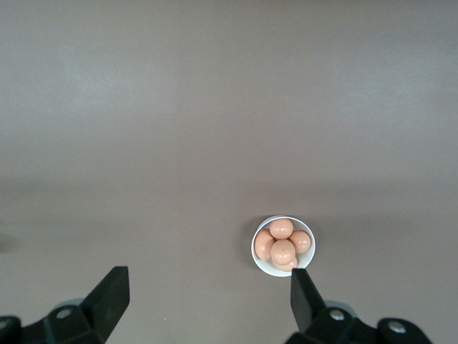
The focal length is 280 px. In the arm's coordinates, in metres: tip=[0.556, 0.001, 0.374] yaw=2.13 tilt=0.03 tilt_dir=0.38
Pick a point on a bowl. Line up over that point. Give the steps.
Bowl: at (283, 246)
Where the gripper would land: (224, 175)
Error right in the picture ≈ 0.105 m
Error up in the picture ≈ -0.117 m
Picture right, in the arm's axes = (cos(yaw), sin(yaw)) = (cos(2.13), sin(2.13)) = (-0.531, 0.848)
Picture up, in the arm's axes = (-sin(yaw), cos(yaw)) = (-0.848, -0.531)
Move = error right × picture right + error up × picture up = 0.105 × (-0.531, 0.848) + (-0.117) × (-0.848, -0.531) = (0.043, 0.151) m
New position = tip + move = (0.556, 0.001) + (0.043, 0.151) = (0.599, 0.152) m
Distance to move = √(0.043² + 0.151²) = 0.157 m
Lined up before the move (within 0.02 m)? 0.157 ≥ 0.02, so no
